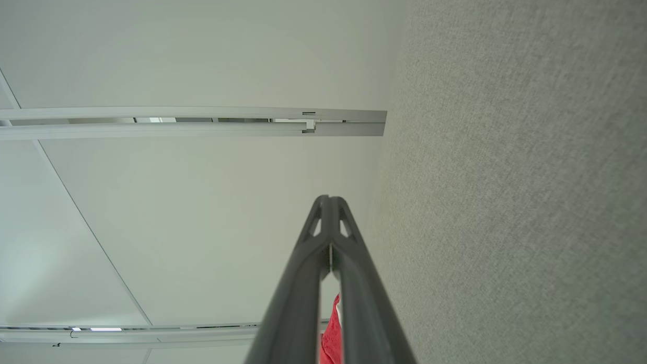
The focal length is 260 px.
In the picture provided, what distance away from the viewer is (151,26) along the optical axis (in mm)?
496

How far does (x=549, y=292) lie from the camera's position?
133mm

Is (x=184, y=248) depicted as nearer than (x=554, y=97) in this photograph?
No

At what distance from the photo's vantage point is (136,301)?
934 millimetres

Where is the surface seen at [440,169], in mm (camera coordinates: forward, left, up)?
(238, -108, 11)

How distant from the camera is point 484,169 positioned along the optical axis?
0.178 metres

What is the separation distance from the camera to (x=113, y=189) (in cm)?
67.0

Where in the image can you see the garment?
(330,335)

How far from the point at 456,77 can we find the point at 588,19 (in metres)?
0.106

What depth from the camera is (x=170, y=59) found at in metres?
0.527

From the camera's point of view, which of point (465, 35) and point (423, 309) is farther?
point (423, 309)

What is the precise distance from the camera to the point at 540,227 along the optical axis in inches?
5.41

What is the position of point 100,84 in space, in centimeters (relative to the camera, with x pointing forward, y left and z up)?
(53.8, 48.5, 21.2)

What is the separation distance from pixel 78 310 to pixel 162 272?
42.6 cm

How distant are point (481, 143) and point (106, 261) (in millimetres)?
1084

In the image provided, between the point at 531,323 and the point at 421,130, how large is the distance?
19.1cm

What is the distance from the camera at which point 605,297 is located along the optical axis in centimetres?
10.6

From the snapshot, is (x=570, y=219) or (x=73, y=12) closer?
(x=570, y=219)
